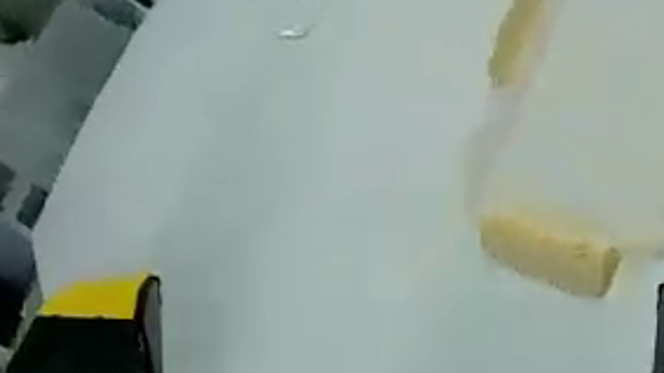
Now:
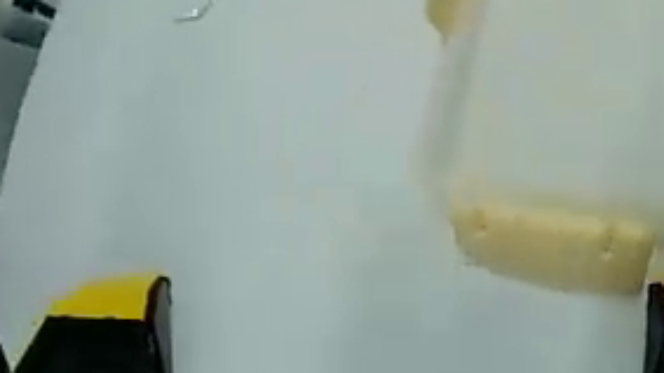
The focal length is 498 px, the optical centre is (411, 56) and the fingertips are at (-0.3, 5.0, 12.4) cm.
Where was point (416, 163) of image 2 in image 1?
[460, 182]
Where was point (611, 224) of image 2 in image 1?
[587, 236]
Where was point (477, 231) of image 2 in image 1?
[497, 236]
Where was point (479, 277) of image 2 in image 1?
[498, 277]
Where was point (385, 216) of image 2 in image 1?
[431, 221]
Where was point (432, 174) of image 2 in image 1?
[471, 192]
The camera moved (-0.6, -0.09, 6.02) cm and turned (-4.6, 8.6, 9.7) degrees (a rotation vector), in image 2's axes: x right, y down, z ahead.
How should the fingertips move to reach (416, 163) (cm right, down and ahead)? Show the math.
In image 1: (460, 182)
Lens distortion: too large to triangulate
Estimated depth ≈ 18.5 cm
Right of the camera = (x - centre x) × depth / focal length = (416 - 411) × 18.5 / 498 = 0.2 cm
Down from the camera = (y - centre y) × depth / focal length = (163 - 56) × 18.5 / 498 = 4.0 cm
Offset = (right, down, depth) - fingertips = (0.2, 4.0, 18.5) - (-0.3, 5.0, 12.4) = (0.5, -1.0, 6.1) cm
Between the fingers? no
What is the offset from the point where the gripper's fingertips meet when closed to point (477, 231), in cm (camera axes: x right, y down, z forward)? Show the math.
In image 1: (497, 236)
Lens distortion: small
Without the rotation = (497, 236) rotated by (4.6, -8.6, -9.7) degrees = (445, 179)
Parallax in y = 179 - 231 = -52 px
Pixels from centre = 179 - 56 = 123 px
Depth = (focal length × move down - pixels from centre × move ahead) / parallax = (498 × (-0.09) - 123 × 6.02) / (-52) = (-44.82 - 740.46) / (-52) = -785.28 / (-52) = 15.1 cm
Right of the camera ≈ 2.1 cm
Down from the camera ≈ 5.6 cm
Offset = (right, down, depth) - fingertips = (2.1, 5.6, 15.1) - (-0.3, 5.0, 12.4) = (2.4, 0.6, 2.7) cm
Between the fingers? no
